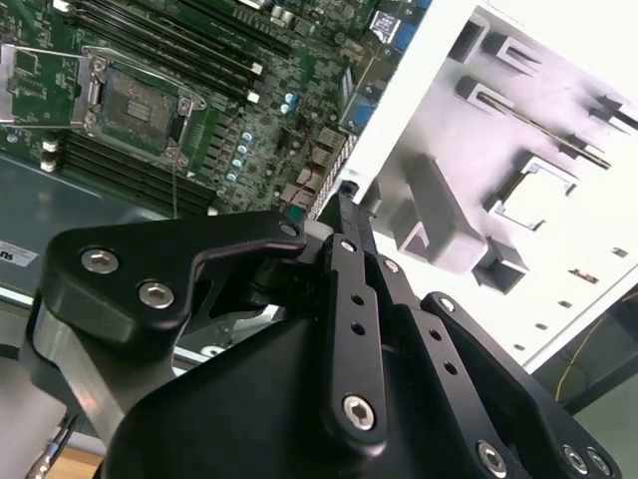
The distance separating the surface at (x=388, y=72) and the surface at (x=400, y=104) is roughly 41 mm.
The surface at (x=439, y=188) lies at a distance from the surface at (x=475, y=64) of about 107 mm.
The camera is separated from the surface at (x=539, y=202) by 360 mm.
When the surface at (x=475, y=64) and the surface at (x=400, y=104) are compared by distance to the camera, the closer is the surface at (x=400, y=104).
In camera coordinates, the surface at (x=614, y=109) has a depth of 309 mm.
